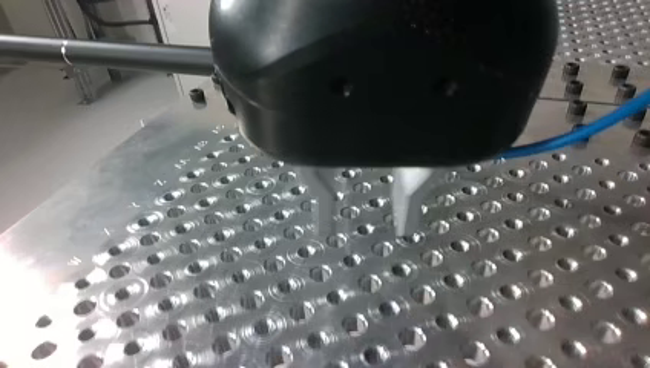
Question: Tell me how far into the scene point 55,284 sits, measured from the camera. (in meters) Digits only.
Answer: 0.188

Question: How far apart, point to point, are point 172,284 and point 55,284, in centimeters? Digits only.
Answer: 4.8

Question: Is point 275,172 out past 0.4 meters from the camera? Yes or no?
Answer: No

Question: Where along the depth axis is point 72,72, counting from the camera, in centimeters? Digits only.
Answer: 191.6

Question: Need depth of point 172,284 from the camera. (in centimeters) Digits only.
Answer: 18.4

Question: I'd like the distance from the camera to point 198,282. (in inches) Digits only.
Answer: 7.2

